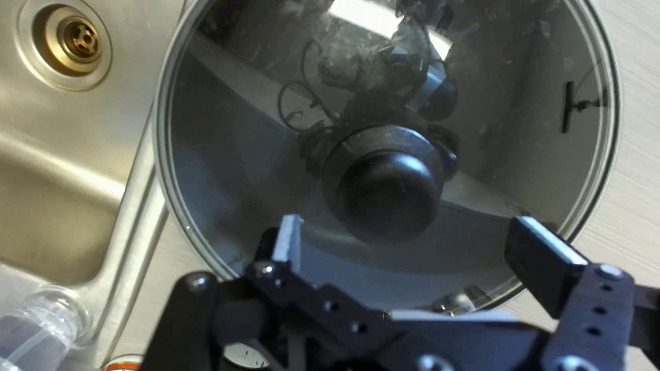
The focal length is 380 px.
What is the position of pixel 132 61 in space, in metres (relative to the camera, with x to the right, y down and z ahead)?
(-0.235, -0.150, 0.449)

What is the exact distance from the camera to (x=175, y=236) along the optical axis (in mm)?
358

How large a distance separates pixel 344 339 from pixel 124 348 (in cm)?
41.1

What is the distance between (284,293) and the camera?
10.4cm

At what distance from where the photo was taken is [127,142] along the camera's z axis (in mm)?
477

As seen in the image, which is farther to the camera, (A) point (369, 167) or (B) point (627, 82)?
(B) point (627, 82)

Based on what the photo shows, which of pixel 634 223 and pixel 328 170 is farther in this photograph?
pixel 634 223

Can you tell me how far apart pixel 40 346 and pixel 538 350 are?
15.80 inches

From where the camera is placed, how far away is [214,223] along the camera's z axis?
23.1 cm

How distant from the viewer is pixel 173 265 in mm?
369

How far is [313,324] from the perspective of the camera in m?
0.09

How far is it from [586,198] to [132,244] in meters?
0.36

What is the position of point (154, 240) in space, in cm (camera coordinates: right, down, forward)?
(-16.6, 5.0, 35.7)

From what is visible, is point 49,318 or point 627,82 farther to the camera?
point 49,318

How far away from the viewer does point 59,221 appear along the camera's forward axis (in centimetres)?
43.3

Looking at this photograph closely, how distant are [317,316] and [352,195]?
8.0cm

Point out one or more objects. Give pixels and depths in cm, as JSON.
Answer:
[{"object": "knob", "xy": [392, 193], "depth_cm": 16.0}]

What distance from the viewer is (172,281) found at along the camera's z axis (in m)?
0.37
